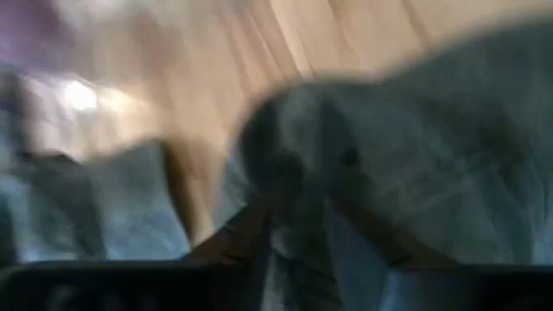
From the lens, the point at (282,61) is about 25.2 cm away.
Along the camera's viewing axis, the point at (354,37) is 22.7 cm out.
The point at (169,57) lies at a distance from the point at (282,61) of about 14.4 cm.
